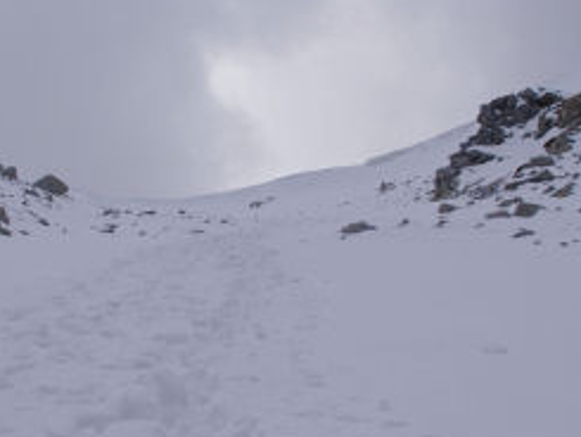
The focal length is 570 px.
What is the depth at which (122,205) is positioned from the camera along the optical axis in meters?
66.4

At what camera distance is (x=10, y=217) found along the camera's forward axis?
3209cm

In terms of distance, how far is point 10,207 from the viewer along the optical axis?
35.4 metres

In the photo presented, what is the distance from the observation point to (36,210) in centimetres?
3962

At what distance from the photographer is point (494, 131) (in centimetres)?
3639

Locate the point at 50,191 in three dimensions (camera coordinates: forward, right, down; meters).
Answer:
(53.27, -22.83, -2.55)

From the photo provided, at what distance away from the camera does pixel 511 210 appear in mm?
19486

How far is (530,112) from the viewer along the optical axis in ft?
120

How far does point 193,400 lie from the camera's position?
21.0 ft

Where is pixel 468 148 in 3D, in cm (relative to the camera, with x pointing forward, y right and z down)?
(3610, 1097, -434)

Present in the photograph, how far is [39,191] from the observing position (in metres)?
48.2
